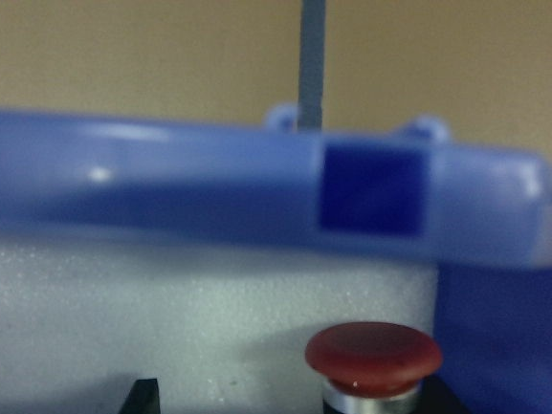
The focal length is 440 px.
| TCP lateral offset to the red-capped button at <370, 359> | 0.8 in right. |
